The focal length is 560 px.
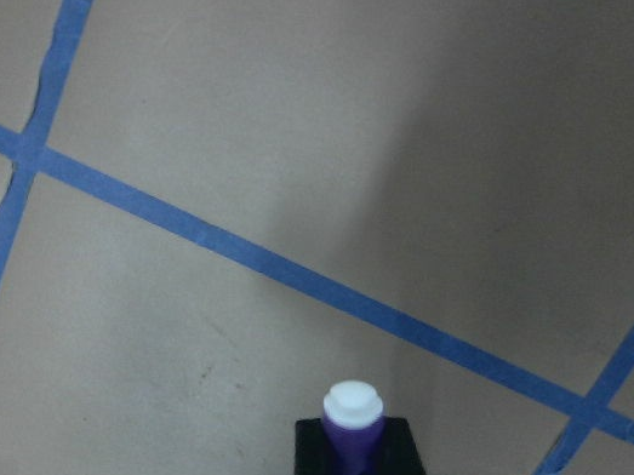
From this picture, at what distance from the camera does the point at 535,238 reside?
21.2cm

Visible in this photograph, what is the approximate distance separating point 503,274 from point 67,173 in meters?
0.17

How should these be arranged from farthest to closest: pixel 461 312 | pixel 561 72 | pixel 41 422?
pixel 41 422, pixel 461 312, pixel 561 72

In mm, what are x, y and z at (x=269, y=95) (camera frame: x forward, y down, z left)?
(204, -51, 17)

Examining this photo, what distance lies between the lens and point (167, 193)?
214mm

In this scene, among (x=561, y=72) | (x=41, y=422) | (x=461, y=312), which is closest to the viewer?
(x=561, y=72)

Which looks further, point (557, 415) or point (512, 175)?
point (557, 415)

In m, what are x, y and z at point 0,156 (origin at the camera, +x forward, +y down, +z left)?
(0.213, -0.031, 0.121)

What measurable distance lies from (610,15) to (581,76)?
0.84 inches

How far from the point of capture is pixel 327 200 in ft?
0.70

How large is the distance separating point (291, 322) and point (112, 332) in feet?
0.24

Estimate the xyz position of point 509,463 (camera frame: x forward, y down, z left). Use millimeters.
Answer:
(236, 95, -81)

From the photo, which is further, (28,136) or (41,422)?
(41,422)

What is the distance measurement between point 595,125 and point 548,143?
1.7 cm

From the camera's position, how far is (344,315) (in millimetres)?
223

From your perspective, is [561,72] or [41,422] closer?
[561,72]

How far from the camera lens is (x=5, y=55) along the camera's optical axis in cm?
20.4

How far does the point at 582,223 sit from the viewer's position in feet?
0.69

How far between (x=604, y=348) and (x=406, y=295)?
3.18 inches

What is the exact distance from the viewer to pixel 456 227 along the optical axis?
213mm

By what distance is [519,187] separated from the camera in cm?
20.8

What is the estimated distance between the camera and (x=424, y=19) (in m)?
0.20

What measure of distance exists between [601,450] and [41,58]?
268 mm
